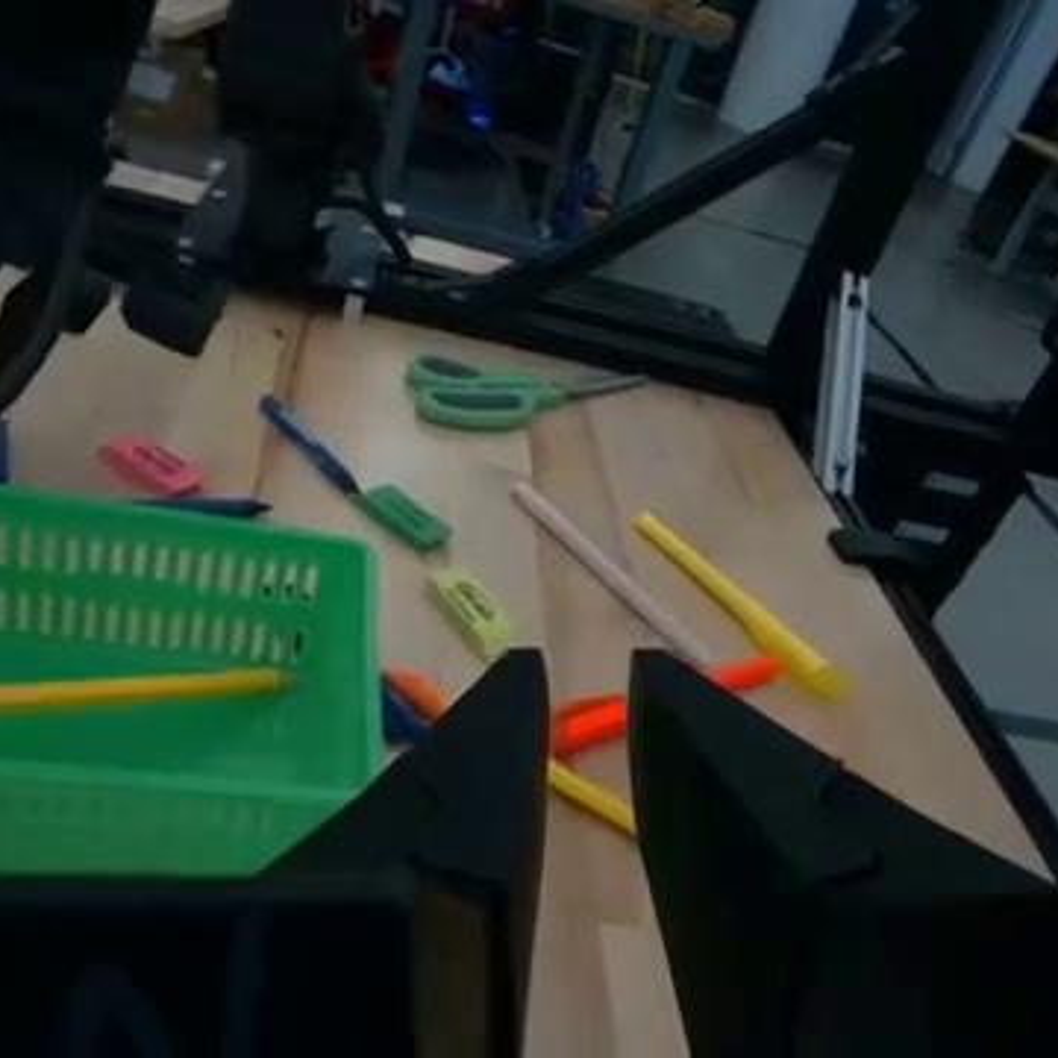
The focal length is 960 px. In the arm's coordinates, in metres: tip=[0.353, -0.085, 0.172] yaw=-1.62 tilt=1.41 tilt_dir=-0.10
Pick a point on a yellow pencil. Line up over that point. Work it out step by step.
Yellow pencil: pixel (806, 665)
Where the gripper would land: below the image
Error right in the image ≈ 0.165 m
Error up in the image ≈ 0.251 m
Image right, in the arm's axes = (cos(yaw), sin(yaw)) = (cos(-1.62), sin(-1.62)) = (-0.049, -0.999)
Image up, in the arm's axes = (-sin(yaw), cos(yaw)) = (0.999, -0.049)
Move = error right · image right + error up · image up = 0.165 · (-0.049, -0.999) + 0.251 · (0.999, -0.049) = (0.243, -0.177) m
Target = tip + move = (0.353, -0.085) + (0.243, -0.177) = (0.596, -0.262) m
Length of the move = √(0.243² + (-0.177)²) = 0.301 m
Lined up to begin with (within 0.02 m)? 0.301 ≥ 0.02, so no
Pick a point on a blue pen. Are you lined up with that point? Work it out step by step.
Blue pen: pixel (277, 409)
Where the gripper would land: below the image
Error right in the image ≈ -0.095 m
Error up in the image ≈ 0.365 m
Image right, in the arm's axes = (cos(yaw), sin(yaw)) = (cos(-1.62), sin(-1.62)) = (-0.049, -0.999)
Image up, in the arm's axes = (-sin(yaw), cos(yaw)) = (0.999, -0.049)
Move = error right · image right + error up · image up = -0.095 · (-0.049, -0.999) + 0.365 · (0.999, -0.049) = (0.369, 0.077) m
Target = tip + move = (0.353, -0.085) + (0.369, 0.077) = (0.722, -0.008) m
Length of the move = √(0.369² + 0.077²) = 0.377 m
Lined up (within 0.02 m)? 0.377 ≥ 0.02, so no
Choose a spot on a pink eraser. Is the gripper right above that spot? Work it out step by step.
Pink eraser: pixel (139, 459)
Where the gripper would land: below the image
Error right in the image ≈ -0.140 m
Error up in the image ≈ 0.293 m
Image right, in the arm's axes = (cos(yaw), sin(yaw)) = (cos(-1.62), sin(-1.62)) = (-0.049, -0.999)
Image up, in the arm's axes = (-sin(yaw), cos(yaw)) = (0.999, -0.049)
Move = error right · image right + error up · image up = -0.140 · (-0.049, -0.999) + 0.293 · (0.999, -0.049) = (0.300, 0.126) m
Target = tip + move = (0.353, -0.085) + (0.300, 0.126) = (0.653, 0.041) m
Length of the move = √(0.300² + 0.126²) = 0.325 m
Lined up (within 0.02 m)? 0.325 ≥ 0.02, so no
